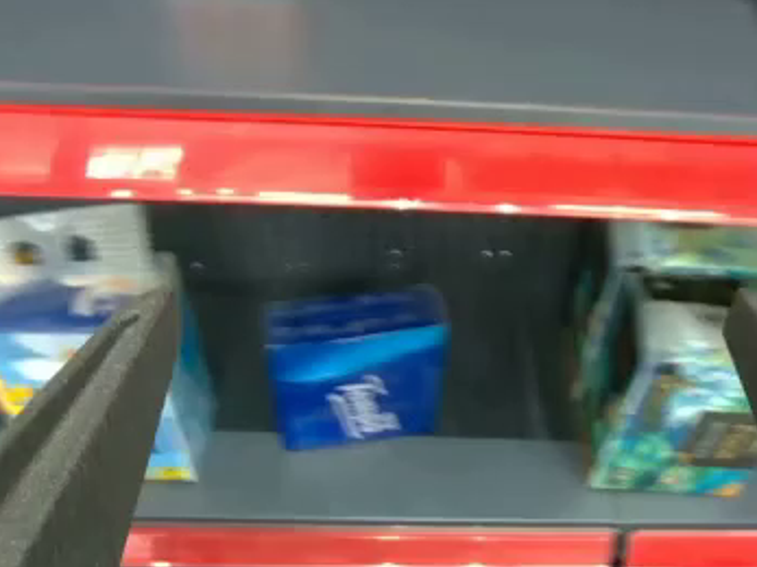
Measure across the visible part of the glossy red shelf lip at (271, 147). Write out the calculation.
Real span ≈ 4.0 cm
Endpoints: (269, 204), (273, 114)
Span in pixels = √((273 − 269)² + (204 − 114)²) = 90 px
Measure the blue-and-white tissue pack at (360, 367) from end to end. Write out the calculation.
Real span ≈ 14.6 cm
Endpoints: (272, 378), (443, 358)
Span in pixels = √((443 − 272)² + (378 − 358)²) = 172 px
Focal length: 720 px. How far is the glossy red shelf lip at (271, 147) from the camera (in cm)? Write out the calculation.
Distance from the camera = focal length × real span ÷ span in pixels = 720 × 4.0 ÷ 90 = 32.0 cm
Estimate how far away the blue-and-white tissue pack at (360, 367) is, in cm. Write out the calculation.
Distance from the camera = focal length × real span ÷ span in pixels = 720 × 14.6 ÷ 172 = 61.1 cm
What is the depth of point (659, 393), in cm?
54.9
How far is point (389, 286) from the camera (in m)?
0.82
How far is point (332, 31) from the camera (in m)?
0.37
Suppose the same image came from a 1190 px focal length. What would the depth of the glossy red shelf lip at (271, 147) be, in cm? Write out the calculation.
Distance from the camera = focal length × real span ÷ span in pixels = 1190 × 4.0 ÷ 90 = 52.9 cm
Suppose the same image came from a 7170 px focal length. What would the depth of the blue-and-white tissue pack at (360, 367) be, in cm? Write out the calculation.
Distance from the camera = focal length × real span ÷ span in pixels = 7170 × 14.6 ÷ 172 = 608.6 cm
